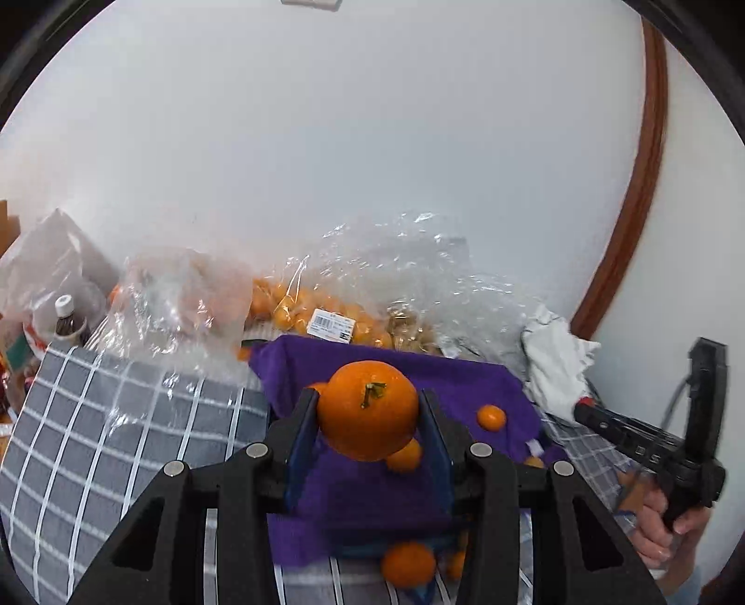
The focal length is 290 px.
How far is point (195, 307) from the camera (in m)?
0.271
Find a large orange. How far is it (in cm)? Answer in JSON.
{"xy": [368, 404], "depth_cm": 10.6}
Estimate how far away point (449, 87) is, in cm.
31.5
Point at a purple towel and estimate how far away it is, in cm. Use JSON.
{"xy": [350, 500], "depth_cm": 20.5}
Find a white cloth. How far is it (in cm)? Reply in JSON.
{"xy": [559, 358], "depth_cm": 39.4}
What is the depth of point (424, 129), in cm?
35.2
